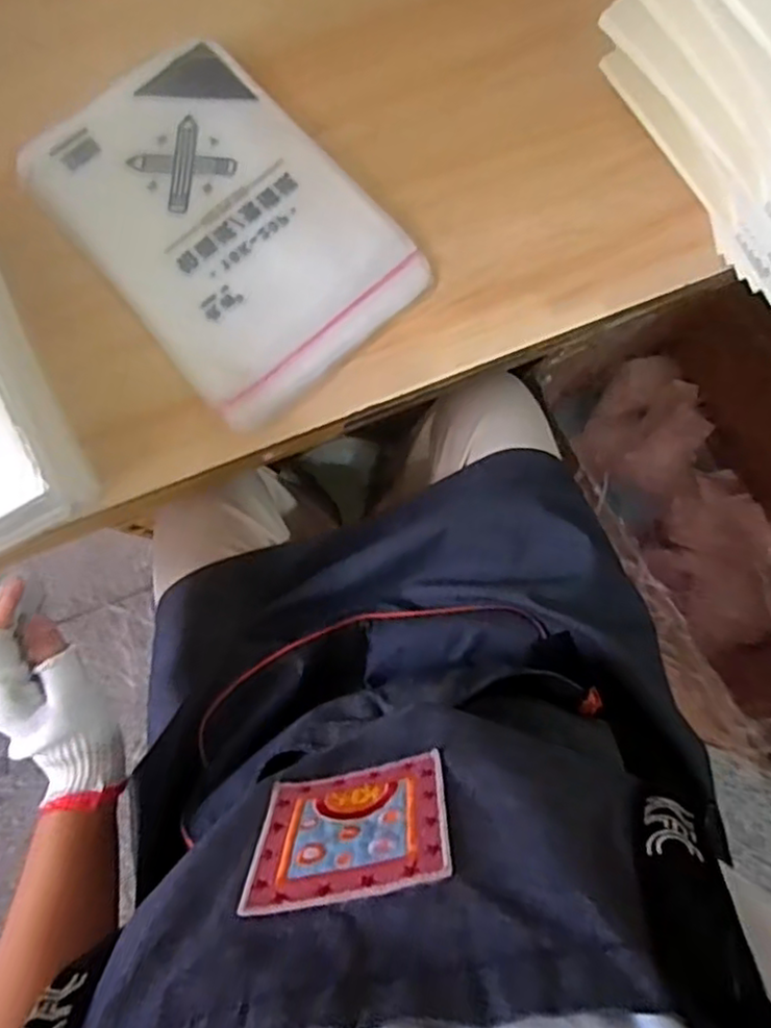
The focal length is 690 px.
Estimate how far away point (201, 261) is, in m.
0.579
